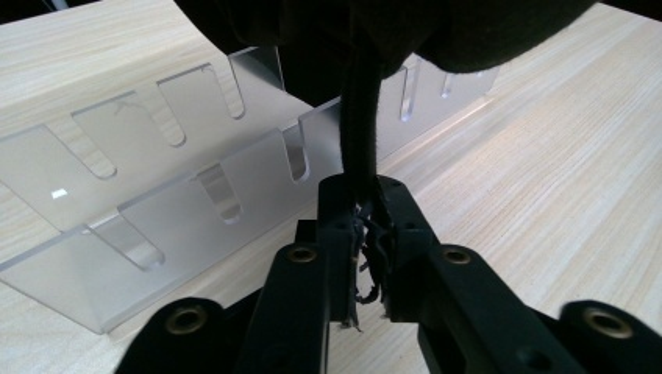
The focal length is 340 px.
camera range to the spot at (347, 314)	8 centimetres
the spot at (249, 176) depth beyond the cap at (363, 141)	6 centimetres
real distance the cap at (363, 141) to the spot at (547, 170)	19 centimetres
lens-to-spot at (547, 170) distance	22 centimetres
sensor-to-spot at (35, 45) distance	32 centimetres
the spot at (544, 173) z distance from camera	22 centimetres
